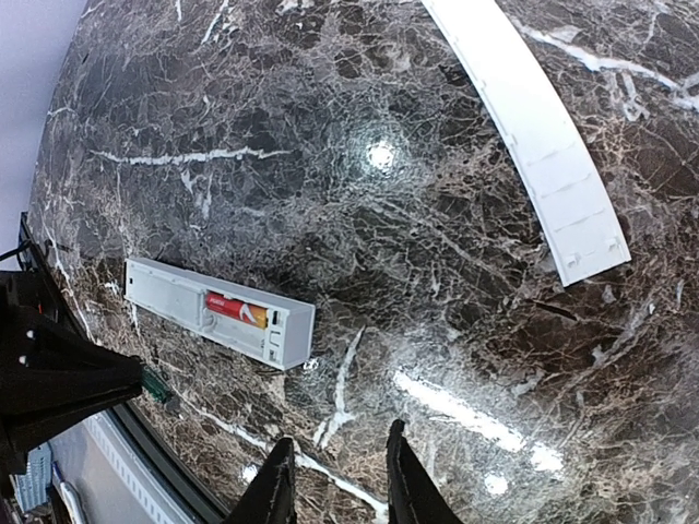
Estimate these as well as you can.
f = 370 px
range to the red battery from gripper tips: 10.2 cm.
